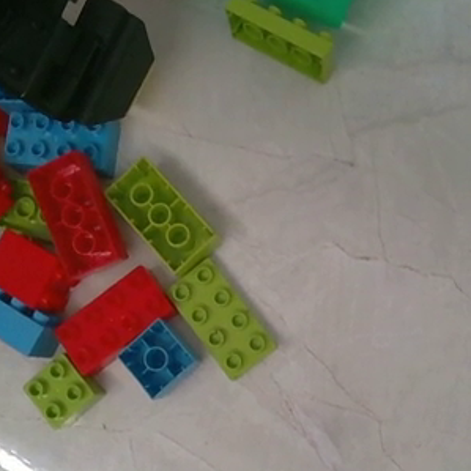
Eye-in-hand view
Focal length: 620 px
Input: How far does the small red plastic brick at (122, 312) extend at its longest in mm?
Output: around 64 mm
Input: Any idea how wide the blue brick at (158, 356) is in mm?
Output: around 32 mm
Input: Would you mind estimating how wide the long lime green lego at (235, 336) is in mm?
Output: around 31 mm
